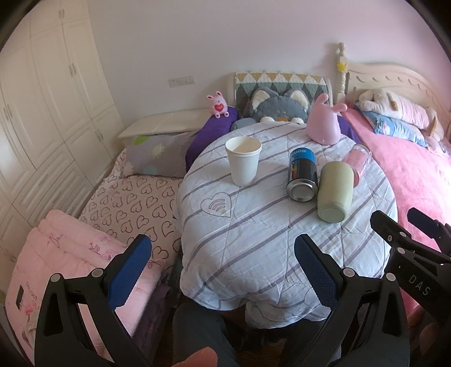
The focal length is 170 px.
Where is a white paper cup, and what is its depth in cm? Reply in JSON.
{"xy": [243, 147], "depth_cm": 35.9}
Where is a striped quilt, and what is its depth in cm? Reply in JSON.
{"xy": [240, 233], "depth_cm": 29.9}
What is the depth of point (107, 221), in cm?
92.8
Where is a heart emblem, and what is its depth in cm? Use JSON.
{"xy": [218, 205], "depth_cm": 35.0}
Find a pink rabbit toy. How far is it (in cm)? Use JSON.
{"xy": [323, 128], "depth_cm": 42.2}
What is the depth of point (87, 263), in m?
0.470
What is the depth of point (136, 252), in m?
0.087
